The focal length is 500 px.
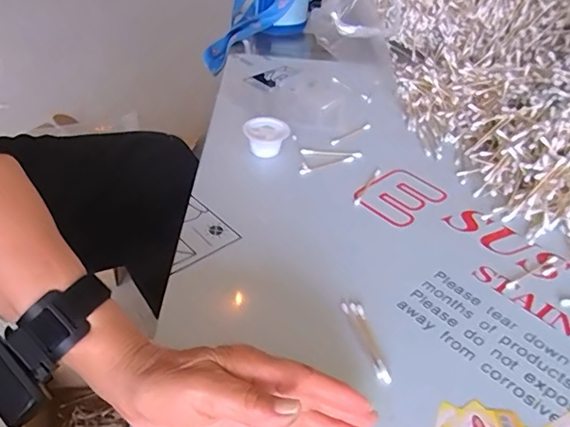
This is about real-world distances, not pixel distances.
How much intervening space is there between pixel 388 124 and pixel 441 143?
3.00 inches

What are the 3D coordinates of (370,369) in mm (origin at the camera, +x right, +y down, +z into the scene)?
(64, 120, 389)

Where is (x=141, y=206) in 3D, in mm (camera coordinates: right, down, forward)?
(-160, -8, 544)

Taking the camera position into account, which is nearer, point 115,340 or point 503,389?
point 115,340

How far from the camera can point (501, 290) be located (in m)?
0.476

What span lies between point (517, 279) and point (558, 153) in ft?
0.504

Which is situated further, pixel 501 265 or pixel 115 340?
pixel 501 265

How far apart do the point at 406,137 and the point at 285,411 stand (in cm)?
46.7

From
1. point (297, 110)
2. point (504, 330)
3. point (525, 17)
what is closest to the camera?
point (504, 330)

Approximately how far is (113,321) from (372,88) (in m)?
0.556

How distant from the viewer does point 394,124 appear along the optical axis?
687 millimetres

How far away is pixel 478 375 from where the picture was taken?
0.402 metres

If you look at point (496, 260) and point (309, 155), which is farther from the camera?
point (309, 155)

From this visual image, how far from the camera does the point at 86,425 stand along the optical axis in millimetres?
734

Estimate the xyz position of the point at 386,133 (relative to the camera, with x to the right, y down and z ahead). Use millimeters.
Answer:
(128, -102, 666)

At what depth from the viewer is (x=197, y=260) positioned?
18.32 inches

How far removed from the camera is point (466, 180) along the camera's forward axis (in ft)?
1.948

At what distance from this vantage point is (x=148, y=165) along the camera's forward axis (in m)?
0.549

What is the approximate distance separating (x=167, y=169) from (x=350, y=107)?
291 millimetres

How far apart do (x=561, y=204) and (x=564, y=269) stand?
0.255 ft

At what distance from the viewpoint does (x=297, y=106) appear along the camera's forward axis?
2.285 feet

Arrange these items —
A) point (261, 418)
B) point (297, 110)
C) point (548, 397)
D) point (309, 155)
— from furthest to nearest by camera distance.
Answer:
point (297, 110) > point (309, 155) > point (548, 397) > point (261, 418)

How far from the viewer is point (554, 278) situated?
1.603 feet
